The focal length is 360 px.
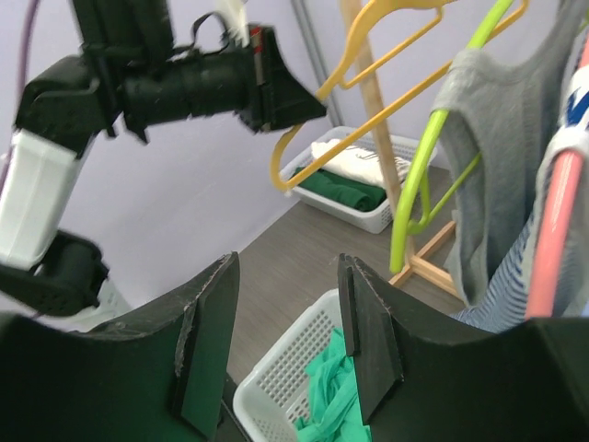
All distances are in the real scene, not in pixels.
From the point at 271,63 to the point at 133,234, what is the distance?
647 mm

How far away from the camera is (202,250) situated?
98.0 centimetres

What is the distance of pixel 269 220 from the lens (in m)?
1.031

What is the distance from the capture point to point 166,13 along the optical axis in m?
0.285

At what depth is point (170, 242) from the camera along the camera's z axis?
91.5cm

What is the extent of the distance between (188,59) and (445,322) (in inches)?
12.64

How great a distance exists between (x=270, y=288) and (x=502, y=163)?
59.8 centimetres

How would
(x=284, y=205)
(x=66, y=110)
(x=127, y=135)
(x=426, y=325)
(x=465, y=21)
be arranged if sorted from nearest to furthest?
(x=426, y=325)
(x=66, y=110)
(x=465, y=21)
(x=127, y=135)
(x=284, y=205)

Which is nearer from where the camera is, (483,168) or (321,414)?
(483,168)

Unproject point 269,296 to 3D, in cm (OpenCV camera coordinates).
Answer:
(-6.1, 17.1, 81.9)

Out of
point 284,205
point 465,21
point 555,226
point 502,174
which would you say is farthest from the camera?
point 284,205

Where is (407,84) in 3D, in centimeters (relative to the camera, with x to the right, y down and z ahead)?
(25.6, -31.4, 82.6)

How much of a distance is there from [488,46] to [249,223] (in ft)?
2.303

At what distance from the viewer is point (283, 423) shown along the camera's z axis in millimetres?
590

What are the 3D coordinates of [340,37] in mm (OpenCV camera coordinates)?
(108, -451, 880)

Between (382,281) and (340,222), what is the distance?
79.8cm

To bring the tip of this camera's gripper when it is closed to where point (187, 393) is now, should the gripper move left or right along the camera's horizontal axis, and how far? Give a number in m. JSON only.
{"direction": "left", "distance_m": 0.022}

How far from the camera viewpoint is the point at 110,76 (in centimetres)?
29.9

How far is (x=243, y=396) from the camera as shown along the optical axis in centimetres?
55.8

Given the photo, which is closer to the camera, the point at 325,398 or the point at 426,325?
the point at 426,325

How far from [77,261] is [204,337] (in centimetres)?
43.7

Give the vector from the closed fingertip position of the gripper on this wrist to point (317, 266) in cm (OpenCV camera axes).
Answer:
(5.3, 8.7, 68.0)

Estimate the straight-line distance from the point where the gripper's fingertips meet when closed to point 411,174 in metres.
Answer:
0.137

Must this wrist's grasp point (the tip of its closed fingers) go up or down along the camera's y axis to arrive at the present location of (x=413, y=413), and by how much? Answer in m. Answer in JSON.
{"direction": "down", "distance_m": 0.018}

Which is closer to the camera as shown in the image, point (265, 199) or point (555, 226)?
point (555, 226)

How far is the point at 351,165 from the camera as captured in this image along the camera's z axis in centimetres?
88.4

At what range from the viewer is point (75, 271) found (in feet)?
1.453
